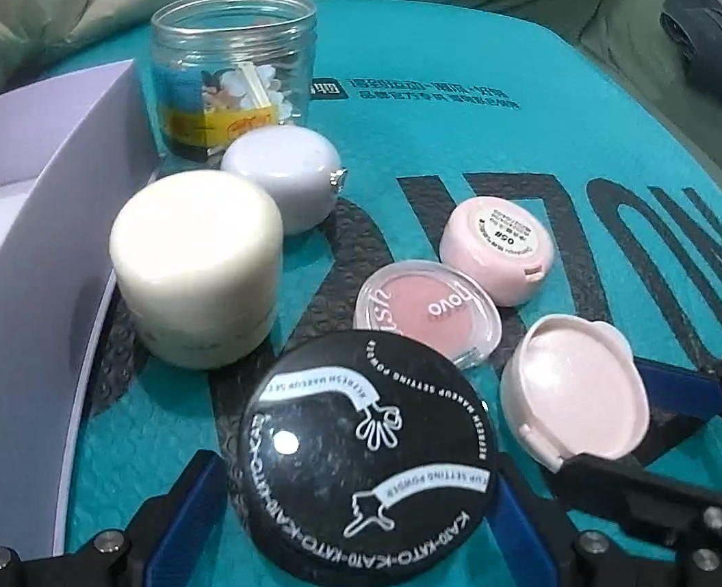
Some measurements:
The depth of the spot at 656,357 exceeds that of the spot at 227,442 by 1.9 inches.
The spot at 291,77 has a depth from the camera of 6.5 inches.
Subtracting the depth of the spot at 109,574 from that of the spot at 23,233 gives 1.1 inches.
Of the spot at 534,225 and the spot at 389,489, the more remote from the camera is the spot at 534,225.
